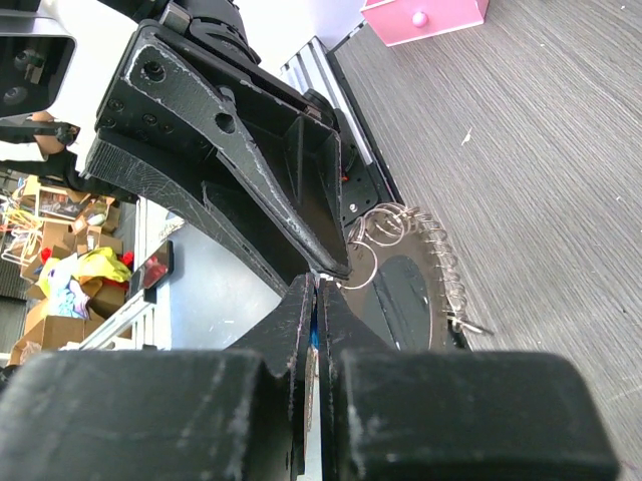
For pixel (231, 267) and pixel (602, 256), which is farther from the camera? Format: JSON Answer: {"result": "pixel (231, 267)"}
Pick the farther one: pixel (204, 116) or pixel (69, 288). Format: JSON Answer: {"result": "pixel (69, 288)"}
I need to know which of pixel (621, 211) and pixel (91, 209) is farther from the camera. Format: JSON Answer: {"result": "pixel (91, 209)"}
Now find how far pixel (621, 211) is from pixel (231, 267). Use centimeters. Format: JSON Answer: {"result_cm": 51.7}
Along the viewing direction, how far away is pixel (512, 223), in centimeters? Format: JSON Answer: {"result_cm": 38.9}
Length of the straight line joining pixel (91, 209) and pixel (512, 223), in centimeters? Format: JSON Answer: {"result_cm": 348.0}
